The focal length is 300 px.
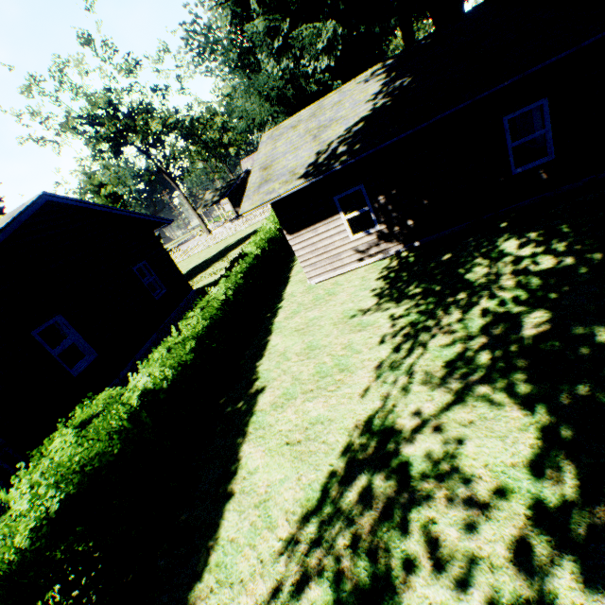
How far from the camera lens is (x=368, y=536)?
3.73 m

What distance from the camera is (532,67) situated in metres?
6.68

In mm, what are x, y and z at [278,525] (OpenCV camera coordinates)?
(-348, 3211, 4363)

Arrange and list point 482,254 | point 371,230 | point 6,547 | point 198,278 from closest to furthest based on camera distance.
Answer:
point 6,547, point 482,254, point 371,230, point 198,278

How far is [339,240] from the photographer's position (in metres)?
10.7

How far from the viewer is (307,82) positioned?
39312 mm

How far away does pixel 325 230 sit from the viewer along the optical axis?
10586 mm

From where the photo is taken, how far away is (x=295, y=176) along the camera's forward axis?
30.2 ft

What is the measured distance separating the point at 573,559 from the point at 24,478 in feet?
22.6

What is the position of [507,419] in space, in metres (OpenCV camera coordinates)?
(2.81, 1.60, 4.15)

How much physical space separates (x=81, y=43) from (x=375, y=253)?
32.8m

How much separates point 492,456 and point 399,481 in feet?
4.02

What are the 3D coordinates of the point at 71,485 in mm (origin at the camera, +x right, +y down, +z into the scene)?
(-3274, 2591, 4285)

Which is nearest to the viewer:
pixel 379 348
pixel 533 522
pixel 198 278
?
pixel 533 522

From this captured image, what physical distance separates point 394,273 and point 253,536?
24.6ft

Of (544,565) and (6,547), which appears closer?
(544,565)

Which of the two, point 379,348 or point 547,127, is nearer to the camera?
point 379,348

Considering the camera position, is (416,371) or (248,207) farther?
(248,207)

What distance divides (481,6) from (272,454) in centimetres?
1558

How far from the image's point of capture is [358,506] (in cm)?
408

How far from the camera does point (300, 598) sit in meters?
3.51

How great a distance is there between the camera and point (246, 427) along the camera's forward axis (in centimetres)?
647

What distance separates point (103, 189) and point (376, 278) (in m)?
47.3
